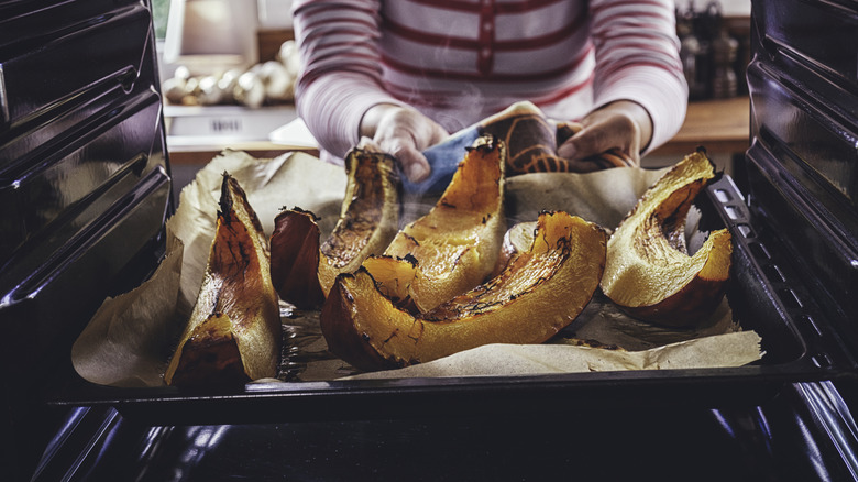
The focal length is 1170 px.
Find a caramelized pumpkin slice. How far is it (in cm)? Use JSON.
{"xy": [476, 310], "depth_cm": 63.9}
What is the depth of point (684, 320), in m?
0.67
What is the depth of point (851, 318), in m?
0.59
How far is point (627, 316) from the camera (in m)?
0.69
